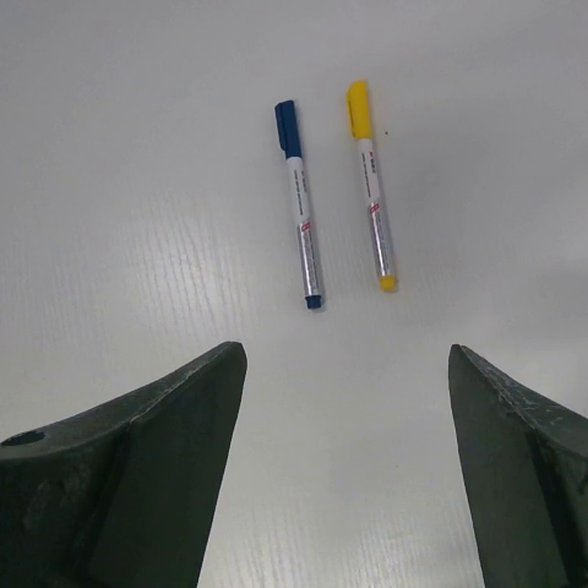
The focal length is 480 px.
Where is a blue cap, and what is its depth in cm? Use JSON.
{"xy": [284, 110], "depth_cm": 31.4}
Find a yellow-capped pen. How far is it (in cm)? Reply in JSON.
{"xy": [358, 91], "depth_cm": 31.7}
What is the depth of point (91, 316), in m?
0.30
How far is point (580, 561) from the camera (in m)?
0.06
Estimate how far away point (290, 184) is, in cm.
31.1
